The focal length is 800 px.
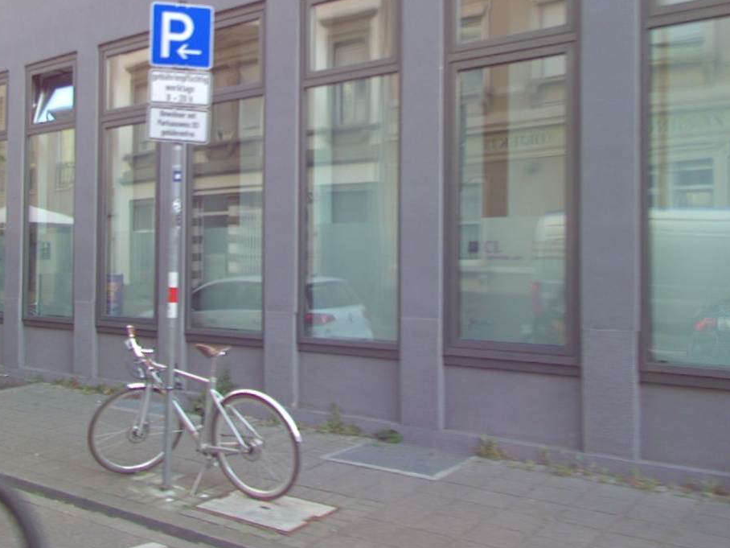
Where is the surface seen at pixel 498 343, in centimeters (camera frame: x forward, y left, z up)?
(633, -98, -50)

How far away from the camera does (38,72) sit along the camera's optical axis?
9.29 m

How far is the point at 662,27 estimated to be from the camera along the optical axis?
5689mm

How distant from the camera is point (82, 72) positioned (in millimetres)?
8841

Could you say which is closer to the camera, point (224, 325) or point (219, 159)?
point (219, 159)

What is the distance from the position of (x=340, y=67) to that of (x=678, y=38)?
2.69 m

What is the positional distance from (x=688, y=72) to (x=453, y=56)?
1.64 metres

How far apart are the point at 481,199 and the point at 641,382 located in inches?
79.3

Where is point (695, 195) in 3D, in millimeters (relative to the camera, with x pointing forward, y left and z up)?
(5878, -2236, 529)

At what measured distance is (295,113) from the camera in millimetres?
7189

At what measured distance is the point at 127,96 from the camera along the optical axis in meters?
9.10

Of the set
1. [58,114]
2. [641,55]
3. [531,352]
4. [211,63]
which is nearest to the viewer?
[211,63]

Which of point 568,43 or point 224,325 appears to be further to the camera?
point 224,325

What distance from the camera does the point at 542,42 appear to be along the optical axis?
611 centimetres

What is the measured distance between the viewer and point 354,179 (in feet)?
25.1

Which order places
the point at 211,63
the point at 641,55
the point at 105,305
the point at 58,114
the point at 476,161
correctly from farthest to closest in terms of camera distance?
1. the point at 58,114
2. the point at 105,305
3. the point at 476,161
4. the point at 641,55
5. the point at 211,63

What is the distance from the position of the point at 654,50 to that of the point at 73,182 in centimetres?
617

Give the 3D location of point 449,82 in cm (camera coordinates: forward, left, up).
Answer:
(640, -65, 146)

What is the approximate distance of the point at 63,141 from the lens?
10154mm

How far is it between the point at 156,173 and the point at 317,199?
1961 millimetres

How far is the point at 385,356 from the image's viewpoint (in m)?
6.76

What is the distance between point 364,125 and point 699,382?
360 centimetres
